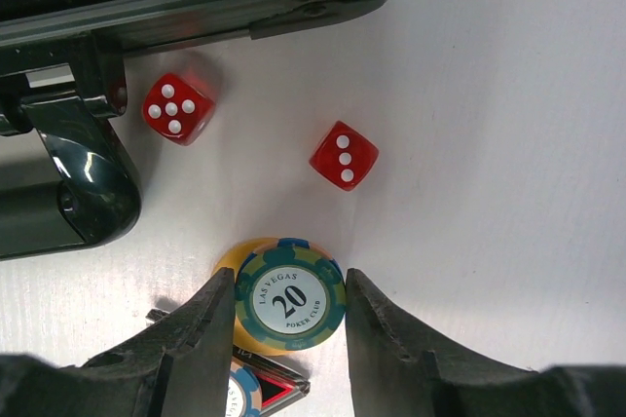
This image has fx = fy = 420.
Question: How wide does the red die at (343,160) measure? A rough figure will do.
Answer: approx. 2 cm

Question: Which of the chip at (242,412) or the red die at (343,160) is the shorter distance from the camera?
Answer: the red die

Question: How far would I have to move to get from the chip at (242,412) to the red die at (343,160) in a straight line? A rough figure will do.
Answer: approx. 10 cm

